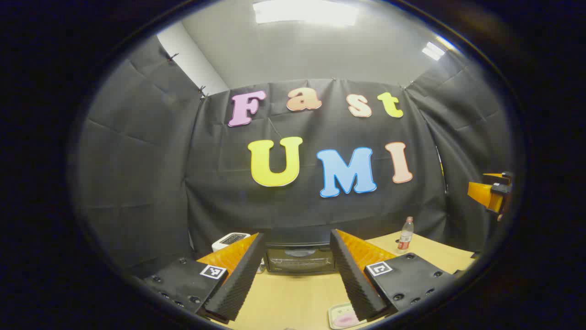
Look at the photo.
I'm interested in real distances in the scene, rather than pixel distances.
* **pixel <229, 197> → pixel <288, 87> length:** 109 cm
* **camera-to-pixel <282, 224> distance:** 82 cm
* **pixel <229, 197> depth from viewpoint:** 88 cm
